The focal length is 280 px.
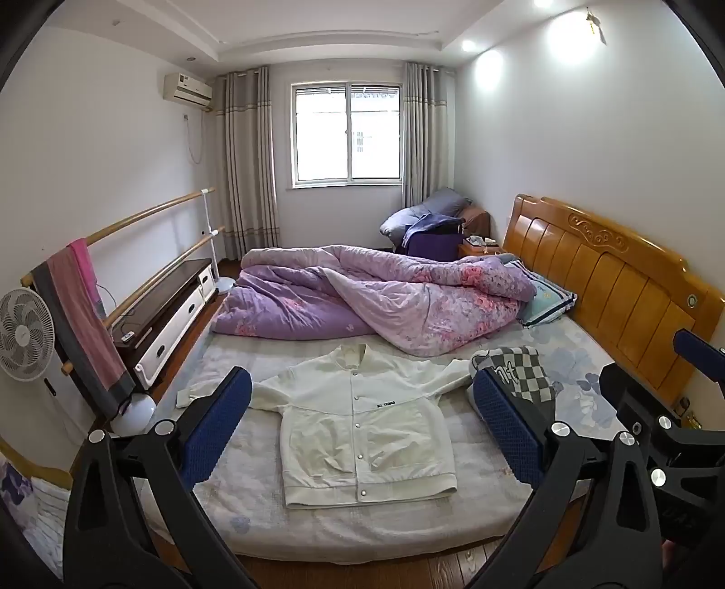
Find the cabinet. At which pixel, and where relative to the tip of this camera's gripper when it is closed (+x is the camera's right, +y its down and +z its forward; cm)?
(173, 317), offset (-145.6, 16.2, 163.6)

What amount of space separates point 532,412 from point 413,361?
107.2 centimetres

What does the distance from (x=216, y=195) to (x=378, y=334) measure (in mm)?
2952

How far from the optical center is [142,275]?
5.835 ft

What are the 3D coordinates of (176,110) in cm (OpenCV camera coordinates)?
(-193.7, -187.9, 191.5)

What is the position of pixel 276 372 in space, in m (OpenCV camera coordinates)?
(-0.346, 0.321, 1.038)

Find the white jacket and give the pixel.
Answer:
[358,430]

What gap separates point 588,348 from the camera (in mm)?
1036

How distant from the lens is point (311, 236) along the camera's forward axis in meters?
3.48

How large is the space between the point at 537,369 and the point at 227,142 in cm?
364.2

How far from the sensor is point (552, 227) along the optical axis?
4.896ft

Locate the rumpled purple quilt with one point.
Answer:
(363,295)

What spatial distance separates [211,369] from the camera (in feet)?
3.30

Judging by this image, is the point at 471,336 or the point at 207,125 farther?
the point at 207,125

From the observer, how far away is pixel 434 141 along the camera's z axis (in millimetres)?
3010

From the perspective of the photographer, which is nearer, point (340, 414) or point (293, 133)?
point (340, 414)

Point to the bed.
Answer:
[317,530]

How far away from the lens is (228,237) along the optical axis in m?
3.31

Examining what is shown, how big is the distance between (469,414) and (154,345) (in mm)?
1903

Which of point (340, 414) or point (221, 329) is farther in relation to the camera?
point (221, 329)

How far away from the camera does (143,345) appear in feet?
4.61
